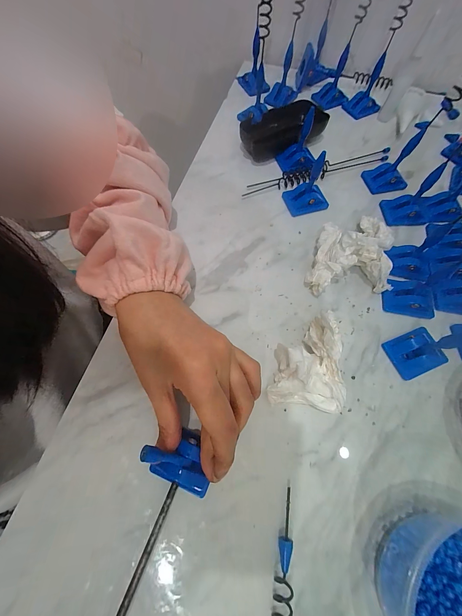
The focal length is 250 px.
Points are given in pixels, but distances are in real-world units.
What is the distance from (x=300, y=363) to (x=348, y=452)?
0.262ft

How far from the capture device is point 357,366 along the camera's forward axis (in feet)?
0.694

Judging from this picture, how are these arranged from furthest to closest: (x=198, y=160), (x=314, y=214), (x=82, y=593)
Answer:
(x=198, y=160) → (x=314, y=214) → (x=82, y=593)

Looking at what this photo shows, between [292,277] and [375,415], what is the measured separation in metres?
0.137

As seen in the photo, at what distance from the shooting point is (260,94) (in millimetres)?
361

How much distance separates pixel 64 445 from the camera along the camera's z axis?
0.606 ft

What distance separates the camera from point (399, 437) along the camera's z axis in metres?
0.191

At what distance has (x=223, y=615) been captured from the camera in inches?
5.96

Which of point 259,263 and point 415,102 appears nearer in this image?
point 259,263

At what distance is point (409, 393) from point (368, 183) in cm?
23.3

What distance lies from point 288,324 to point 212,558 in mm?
176

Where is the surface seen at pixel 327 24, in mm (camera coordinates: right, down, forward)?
(126, -369, 319)

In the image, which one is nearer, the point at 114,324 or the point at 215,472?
the point at 215,472

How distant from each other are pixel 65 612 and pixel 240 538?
0.115 metres

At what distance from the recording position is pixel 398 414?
0.198m

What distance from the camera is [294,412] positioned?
0.197 meters

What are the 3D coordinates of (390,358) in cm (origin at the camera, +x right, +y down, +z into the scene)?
(13.8, 4.4, 21.3)

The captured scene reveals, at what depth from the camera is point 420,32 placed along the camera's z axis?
31.6 centimetres

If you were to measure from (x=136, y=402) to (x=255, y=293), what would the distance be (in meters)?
0.140

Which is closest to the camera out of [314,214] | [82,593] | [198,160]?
[82,593]

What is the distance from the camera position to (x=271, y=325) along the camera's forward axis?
0.225 meters

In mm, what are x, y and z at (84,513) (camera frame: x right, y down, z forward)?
(-101, 142, 170)

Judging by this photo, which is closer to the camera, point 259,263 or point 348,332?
point 348,332
